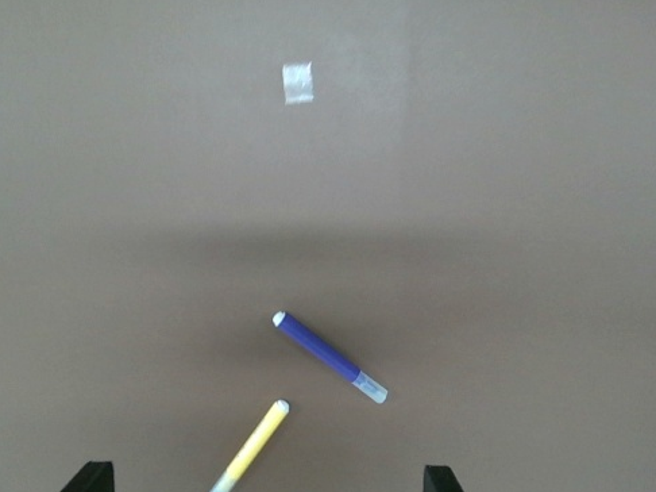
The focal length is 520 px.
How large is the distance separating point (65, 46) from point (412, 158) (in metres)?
0.311

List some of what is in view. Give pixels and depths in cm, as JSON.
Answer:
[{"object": "yellow pen", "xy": [249, 452], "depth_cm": 51.4}]

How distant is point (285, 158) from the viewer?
1.519 feet

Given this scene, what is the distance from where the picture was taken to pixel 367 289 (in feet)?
1.596

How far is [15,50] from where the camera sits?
44.3 cm

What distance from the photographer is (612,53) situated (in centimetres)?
44.8

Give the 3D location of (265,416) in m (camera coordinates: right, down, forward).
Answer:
(-0.063, 0.170, 0.510)

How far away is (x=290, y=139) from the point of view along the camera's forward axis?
18.11 inches

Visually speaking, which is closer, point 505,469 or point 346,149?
point 346,149

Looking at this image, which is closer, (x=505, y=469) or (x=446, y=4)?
(x=446, y=4)

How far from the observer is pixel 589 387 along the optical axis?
0.507 m

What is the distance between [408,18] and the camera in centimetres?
44.2

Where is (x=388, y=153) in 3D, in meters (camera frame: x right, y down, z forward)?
(0.052, -0.080, 0.463)

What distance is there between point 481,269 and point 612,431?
21.8cm

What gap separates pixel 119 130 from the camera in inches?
18.00

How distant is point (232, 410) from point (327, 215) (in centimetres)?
21.6

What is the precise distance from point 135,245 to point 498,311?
34.3 cm
